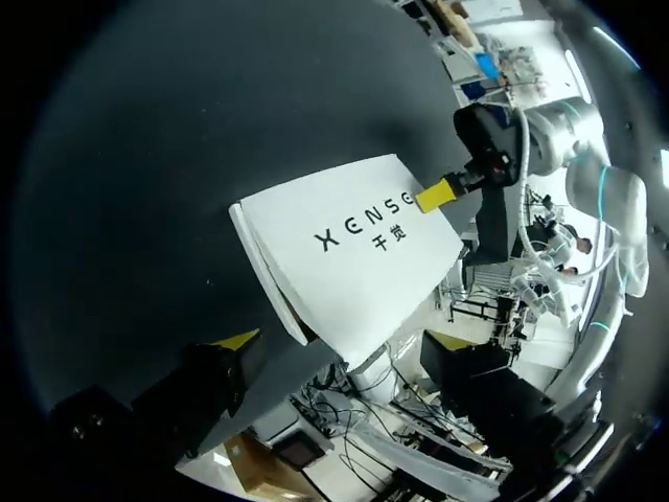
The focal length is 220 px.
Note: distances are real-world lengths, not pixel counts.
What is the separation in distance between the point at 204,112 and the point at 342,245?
184mm

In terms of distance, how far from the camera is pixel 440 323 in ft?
6.865

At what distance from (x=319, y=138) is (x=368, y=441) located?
108.6 centimetres

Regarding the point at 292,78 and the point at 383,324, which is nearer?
the point at 383,324

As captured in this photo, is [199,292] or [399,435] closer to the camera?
[199,292]

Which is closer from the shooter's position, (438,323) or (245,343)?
(245,343)

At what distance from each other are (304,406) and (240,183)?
44.27 inches

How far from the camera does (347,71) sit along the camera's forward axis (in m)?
0.234

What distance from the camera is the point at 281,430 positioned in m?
0.705

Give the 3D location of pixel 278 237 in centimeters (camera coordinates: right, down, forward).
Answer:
(-4.5, -1.4, 14.8)

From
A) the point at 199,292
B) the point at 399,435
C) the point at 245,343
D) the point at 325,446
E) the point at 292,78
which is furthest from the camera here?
the point at 399,435

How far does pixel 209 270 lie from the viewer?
0.555 ft

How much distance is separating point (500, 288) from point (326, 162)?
6.608 feet

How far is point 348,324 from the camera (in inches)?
5.66

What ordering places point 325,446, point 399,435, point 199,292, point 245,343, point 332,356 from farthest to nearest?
point 399,435 > point 325,446 > point 332,356 > point 199,292 > point 245,343

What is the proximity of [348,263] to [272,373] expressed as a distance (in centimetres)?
15.9

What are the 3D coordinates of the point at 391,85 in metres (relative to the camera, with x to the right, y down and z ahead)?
(0.083, -0.303, 0.290)

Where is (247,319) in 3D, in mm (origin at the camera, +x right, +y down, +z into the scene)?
(-94, 59, 194)

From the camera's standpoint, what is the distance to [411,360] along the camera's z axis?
1.837 m

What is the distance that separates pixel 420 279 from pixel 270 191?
145 millimetres

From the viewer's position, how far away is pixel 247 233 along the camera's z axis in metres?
0.155

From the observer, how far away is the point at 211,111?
146 mm

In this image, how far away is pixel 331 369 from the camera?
109.5 centimetres
